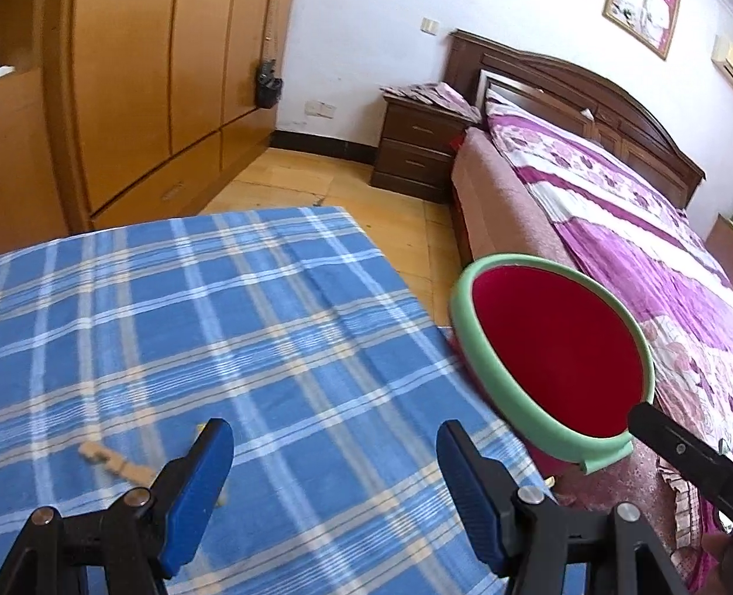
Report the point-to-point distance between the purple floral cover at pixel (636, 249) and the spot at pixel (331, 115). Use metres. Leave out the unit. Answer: 1.777
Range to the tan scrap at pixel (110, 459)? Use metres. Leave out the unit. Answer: 0.153
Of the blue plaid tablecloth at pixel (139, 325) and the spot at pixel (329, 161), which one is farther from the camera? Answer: spot at pixel (329, 161)
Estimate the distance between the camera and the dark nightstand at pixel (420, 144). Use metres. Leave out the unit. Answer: 1.708
